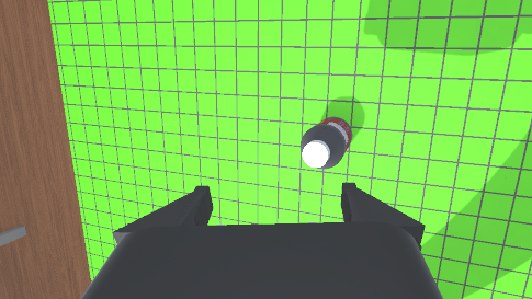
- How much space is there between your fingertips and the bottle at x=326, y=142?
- 19.2 cm
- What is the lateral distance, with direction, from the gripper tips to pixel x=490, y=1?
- right: 25.2 cm
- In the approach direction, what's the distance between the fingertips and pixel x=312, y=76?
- 31.2 cm
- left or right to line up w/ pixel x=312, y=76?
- right
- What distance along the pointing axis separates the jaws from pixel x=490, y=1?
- 27.2 cm
